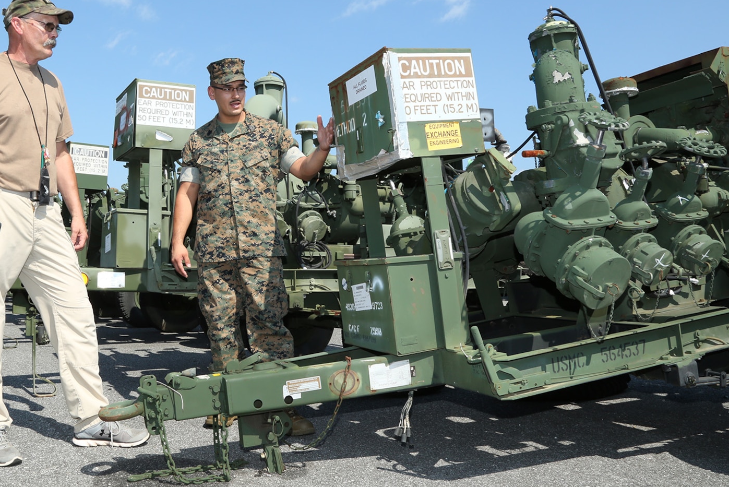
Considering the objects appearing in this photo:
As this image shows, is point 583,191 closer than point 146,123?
Yes

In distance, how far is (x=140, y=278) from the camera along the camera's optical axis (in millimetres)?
6513

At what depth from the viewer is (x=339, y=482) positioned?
309cm

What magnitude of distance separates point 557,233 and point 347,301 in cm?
116

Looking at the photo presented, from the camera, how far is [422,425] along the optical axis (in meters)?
4.16

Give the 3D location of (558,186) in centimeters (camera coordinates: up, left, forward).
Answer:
(31, -106, 369)

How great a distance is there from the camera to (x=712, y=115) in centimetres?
464

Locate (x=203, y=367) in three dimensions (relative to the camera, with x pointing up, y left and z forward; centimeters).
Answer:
(-118, 153, 633)

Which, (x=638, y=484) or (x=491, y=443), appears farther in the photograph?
(x=491, y=443)

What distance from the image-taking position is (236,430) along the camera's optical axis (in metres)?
4.09

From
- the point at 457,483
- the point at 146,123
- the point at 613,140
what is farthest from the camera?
the point at 146,123

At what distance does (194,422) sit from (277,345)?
83 centimetres

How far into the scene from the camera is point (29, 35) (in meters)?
3.43

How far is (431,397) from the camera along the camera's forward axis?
4.99 m

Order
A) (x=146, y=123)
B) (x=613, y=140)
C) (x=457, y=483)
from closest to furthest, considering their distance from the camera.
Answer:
(x=457, y=483)
(x=613, y=140)
(x=146, y=123)

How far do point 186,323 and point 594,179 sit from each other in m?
7.47

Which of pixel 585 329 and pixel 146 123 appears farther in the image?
pixel 146 123

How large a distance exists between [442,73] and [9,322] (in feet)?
36.8

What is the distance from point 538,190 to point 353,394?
157 centimetres

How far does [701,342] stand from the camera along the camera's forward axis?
11.3ft

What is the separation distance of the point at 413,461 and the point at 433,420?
2.97 ft

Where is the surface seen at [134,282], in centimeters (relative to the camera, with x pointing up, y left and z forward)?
(-38, 225, 649)

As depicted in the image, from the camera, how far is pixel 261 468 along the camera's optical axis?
3255 millimetres
